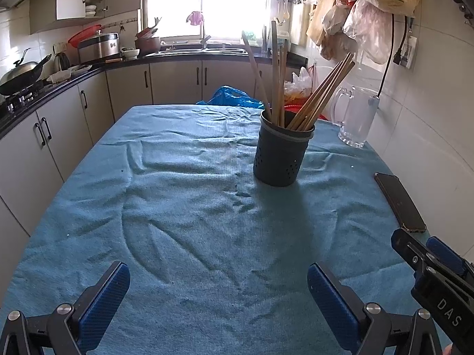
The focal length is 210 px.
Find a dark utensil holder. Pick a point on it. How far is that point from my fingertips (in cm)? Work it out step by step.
Where the fingertips would meet: pixel (218, 257), depth ≈ 13.1 cm
Dark utensil holder: pixel (280, 151), depth ≈ 28.0 cm
Forward = object depth - fingertip depth = 28.0 - 13.1 = 14.9 cm
Right of the fingertips ≈ 8.7 cm
Down from the fingertips ≈ -10.7 cm
Straight-line distance = sqrt(forward^2 + right^2 + down^2) = sqrt(14.9^2 + 8.7^2 + (-10.7)^2) = 20.3 cm
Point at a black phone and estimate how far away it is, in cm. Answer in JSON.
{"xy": [394, 186], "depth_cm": 33.8}
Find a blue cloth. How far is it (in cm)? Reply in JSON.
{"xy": [217, 327], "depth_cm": 17.8}
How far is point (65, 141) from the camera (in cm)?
92.2
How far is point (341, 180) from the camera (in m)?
0.35
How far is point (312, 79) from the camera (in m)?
1.06
